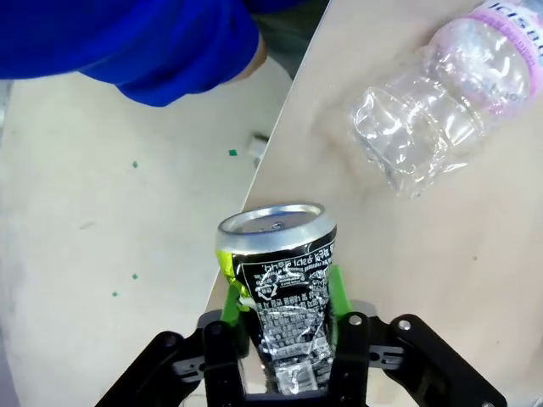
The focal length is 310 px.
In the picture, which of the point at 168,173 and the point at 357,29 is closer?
the point at 357,29

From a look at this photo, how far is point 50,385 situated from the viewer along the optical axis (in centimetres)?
126.0

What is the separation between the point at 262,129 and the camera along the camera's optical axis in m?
0.99

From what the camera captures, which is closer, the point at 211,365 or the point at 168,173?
the point at 211,365

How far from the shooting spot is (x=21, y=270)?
3.536 feet

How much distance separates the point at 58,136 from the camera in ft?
3.10

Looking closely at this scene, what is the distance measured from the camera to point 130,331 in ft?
3.82

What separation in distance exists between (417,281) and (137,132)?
3.339 ft

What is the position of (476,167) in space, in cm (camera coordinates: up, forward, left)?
(2.4, 15.0, -11.9)

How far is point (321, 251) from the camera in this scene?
108 millimetres

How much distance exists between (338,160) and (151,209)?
3.281 feet

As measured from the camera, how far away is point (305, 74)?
0.443 feet

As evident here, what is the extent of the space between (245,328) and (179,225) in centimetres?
99.4

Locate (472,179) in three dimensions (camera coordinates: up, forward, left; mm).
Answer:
(17, 152, -116)

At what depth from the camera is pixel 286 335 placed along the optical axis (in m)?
0.11

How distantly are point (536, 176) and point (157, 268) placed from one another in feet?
3.77

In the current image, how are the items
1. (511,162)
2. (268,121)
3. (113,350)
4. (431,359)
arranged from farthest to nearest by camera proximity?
(113,350) → (268,121) → (511,162) → (431,359)

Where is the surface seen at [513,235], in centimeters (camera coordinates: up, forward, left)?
(-1.8, 16.4, -16.5)

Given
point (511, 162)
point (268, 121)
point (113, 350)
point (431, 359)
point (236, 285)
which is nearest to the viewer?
point (431, 359)

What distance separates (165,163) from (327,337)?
984mm

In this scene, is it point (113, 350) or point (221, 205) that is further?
point (113, 350)

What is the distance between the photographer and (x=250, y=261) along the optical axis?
0.10m

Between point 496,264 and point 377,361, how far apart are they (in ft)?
0.46
